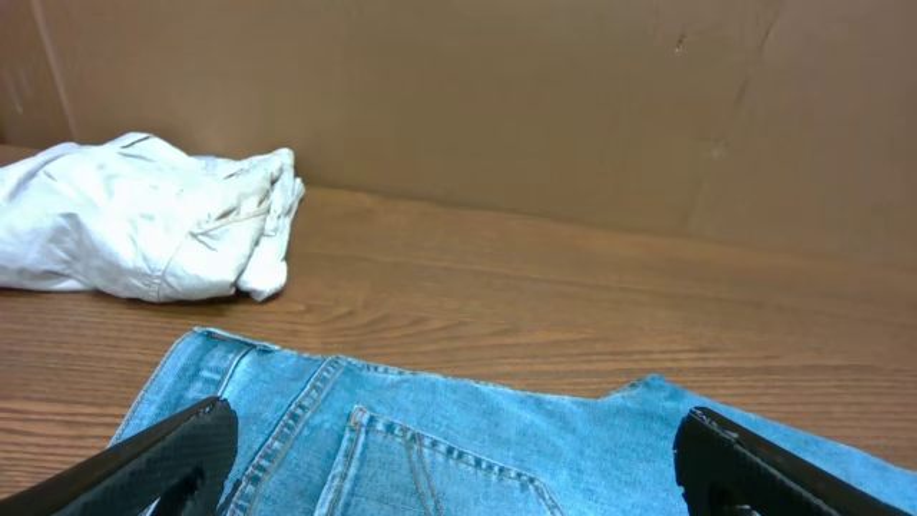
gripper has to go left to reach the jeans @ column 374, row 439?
yep
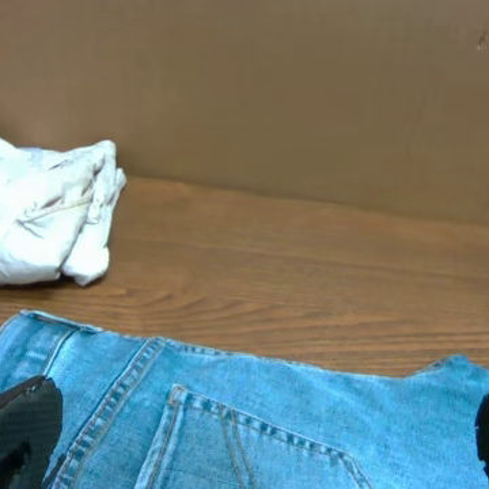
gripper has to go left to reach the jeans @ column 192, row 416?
yep
